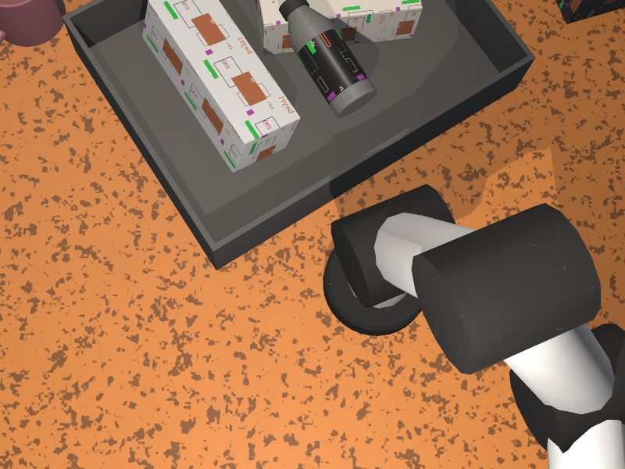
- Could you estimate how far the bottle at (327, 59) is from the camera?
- 90.4 cm
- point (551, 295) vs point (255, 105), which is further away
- Point (255, 105)
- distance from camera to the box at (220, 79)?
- 91.6 cm
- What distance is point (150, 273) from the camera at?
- 93.1 cm
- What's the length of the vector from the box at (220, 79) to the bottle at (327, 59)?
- 11.2 cm
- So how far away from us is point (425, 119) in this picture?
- 91.9 cm
